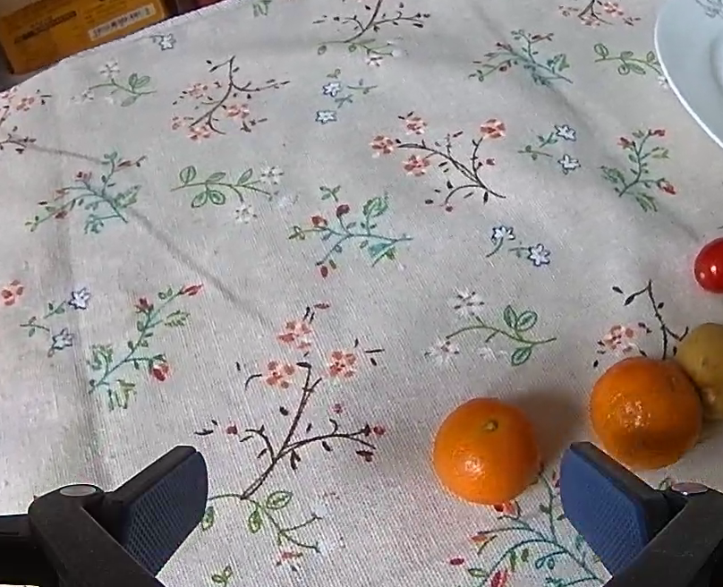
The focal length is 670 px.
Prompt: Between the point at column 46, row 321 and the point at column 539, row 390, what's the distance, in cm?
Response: Approximately 17.4 cm.

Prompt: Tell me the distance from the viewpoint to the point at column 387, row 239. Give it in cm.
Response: Approximately 23.8 cm.

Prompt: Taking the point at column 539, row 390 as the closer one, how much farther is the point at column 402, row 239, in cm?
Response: Approximately 3.7 cm.

